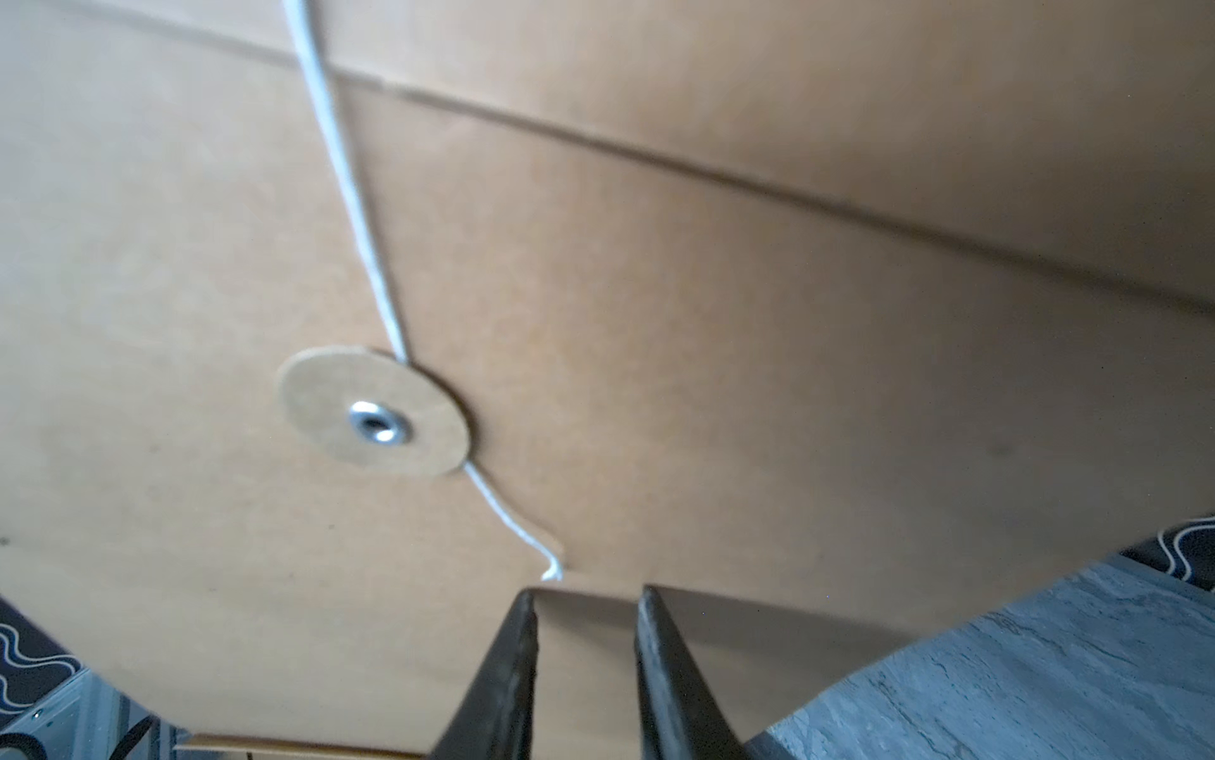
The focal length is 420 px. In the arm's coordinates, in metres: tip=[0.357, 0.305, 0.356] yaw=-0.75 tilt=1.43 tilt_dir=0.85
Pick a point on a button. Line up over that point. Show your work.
Button: pixel (375, 422)
Where the gripper would land: (591, 614)
Offset right in the picture ~ -0.023 m
Offset up in the picture ~ 0.002 m
Picture right, in the arm's axes = (cos(yaw), sin(yaw)) = (cos(-0.75), sin(-0.75)) = (0.732, -0.682)
Picture up, in the arm's axes = (-sin(yaw), cos(yaw)) = (0.682, 0.732)
Move = offset right * picture right + offset up * picture up = -0.023 * (0.732, -0.682) + 0.002 * (0.682, 0.732) = (-0.015, 0.017) m
New position = tip + move = (0.357, 0.305) + (-0.015, 0.017) = (0.342, 0.322) m
Length of the move = sqrt((-0.015)**2 + 0.017**2) = 0.023 m
Lined up to begin with (within 0.02 m)? 0.023 >= 0.02, so no
